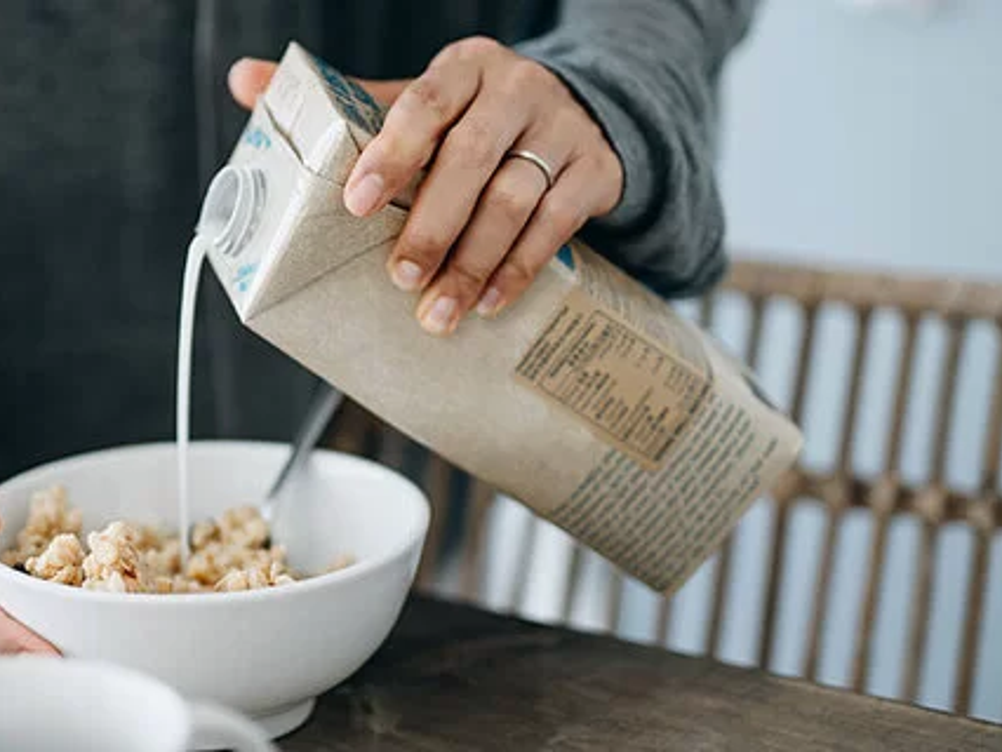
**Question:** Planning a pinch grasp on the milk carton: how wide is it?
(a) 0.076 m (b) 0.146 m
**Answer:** a

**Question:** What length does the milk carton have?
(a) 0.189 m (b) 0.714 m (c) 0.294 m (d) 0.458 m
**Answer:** a

